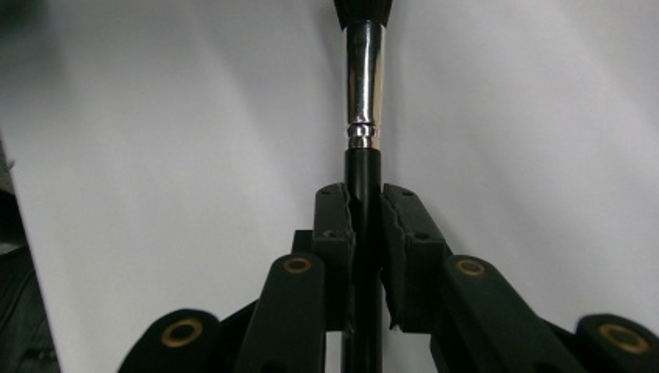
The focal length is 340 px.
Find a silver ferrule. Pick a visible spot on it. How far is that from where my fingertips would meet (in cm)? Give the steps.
Where the fingertips would meet: at (355, 206), depth ≈ 11.2 cm
Silver ferrule: at (364, 34), depth ≈ 9.9 cm
Forward = object depth - fingertip depth = 9.9 - 11.2 = -1.3 cm
Right of the fingertips ≈ 0.2 cm
Down from the fingertips ≈ -5.1 cm
Total distance = √(forward² + right² + down²) = √((-1.3)² + 0.2² + (-5.1)²) = 5.3 cm
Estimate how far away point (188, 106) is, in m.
0.142
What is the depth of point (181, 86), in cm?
14.4
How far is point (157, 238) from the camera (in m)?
0.130
